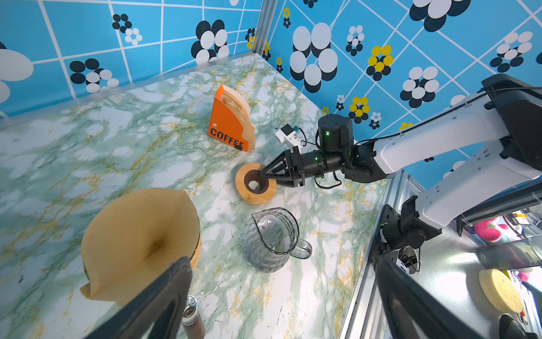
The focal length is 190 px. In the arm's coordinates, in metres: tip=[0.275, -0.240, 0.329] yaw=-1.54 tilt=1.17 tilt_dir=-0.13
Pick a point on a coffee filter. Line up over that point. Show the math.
Coffee filter: at (140, 234)
Spot straight below the gripper: (215, 303)
Gap right in the image: about -0.108 m
Gap up in the image: about 0.051 m
Image right, in the arm's axes = (cos(yaw), sin(yaw)) = (cos(-1.54), sin(-1.54)) = (0.031, -1.000)
Image up, in the arm's axes = (-sin(yaw), cos(yaw)) = (1.000, 0.031)
Move = gap right * image right + gap up * image up = -0.108 * (0.031, -1.000) + 0.051 * (1.000, 0.031) = (0.048, 0.110) m
Goal = tip + move = (0.275, -0.240) + (0.048, 0.110) = (0.323, -0.130) m
Length of the move = sqrt(0.048^2 + 0.110^2) = 0.120 m
Lined up to begin with (within 0.02 m)? 0.120 >= 0.02, so no
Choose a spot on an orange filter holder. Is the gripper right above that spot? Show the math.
Orange filter holder: at (229, 123)
Spot straight below the gripper: (215, 303)
Gap right in the image: about -0.042 m, ignoring height (the point only appears right of the landing spot because of the viewpoint)
Gap up in the image: about 0.320 m
Image right, in the arm's axes = (cos(yaw), sin(yaw)) = (cos(-1.54), sin(-1.54)) = (0.031, -1.000)
Image up, in the arm's axes = (-sin(yaw), cos(yaw)) = (1.000, 0.031)
Move = gap right * image right + gap up * image up = -0.042 * (0.031, -1.000) + 0.320 * (1.000, 0.031) = (0.319, 0.052) m
Goal = tip + move = (0.275, -0.240) + (0.319, 0.052) = (0.594, -0.188) m
Length of the move = sqrt(0.319^2 + 0.052^2) = 0.323 m
Lined up (within 0.02 m)? 0.323 >= 0.02, so no
